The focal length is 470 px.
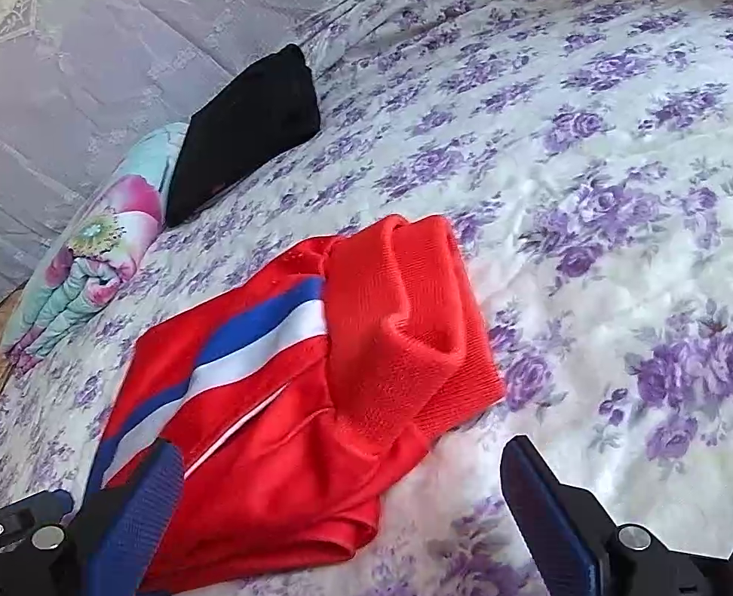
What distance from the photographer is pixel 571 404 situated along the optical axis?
5.35 inches

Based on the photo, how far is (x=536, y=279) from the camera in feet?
0.61

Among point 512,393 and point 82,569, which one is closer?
point 82,569

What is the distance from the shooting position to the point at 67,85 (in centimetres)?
75.4

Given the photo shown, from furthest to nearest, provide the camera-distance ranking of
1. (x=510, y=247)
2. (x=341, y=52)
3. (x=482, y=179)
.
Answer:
1. (x=341, y=52)
2. (x=482, y=179)
3. (x=510, y=247)

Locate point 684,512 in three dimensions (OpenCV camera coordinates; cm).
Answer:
(8.3, 5.3, 8.9)

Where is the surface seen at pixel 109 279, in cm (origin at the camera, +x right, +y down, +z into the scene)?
(-36.1, -2.9, 58.5)

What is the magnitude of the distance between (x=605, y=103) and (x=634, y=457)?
22.4cm

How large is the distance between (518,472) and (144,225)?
66.4 cm

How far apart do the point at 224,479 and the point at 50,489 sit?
29.5 centimetres

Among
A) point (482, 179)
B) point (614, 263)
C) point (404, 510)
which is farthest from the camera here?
point (482, 179)

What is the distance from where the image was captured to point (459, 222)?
243 millimetres

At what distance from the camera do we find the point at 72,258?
0.57 meters

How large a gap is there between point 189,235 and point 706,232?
0.58 meters

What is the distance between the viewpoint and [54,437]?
36.5 centimetres

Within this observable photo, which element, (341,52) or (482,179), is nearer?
(482,179)

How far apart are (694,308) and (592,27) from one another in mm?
348

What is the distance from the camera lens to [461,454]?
145 millimetres

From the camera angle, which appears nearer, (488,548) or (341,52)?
(488,548)

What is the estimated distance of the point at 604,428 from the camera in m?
0.12

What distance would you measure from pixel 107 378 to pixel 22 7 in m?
0.86

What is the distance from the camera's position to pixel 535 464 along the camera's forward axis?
0.10 meters

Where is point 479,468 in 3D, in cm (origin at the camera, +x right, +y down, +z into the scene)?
(3.7, 5.4, 13.8)
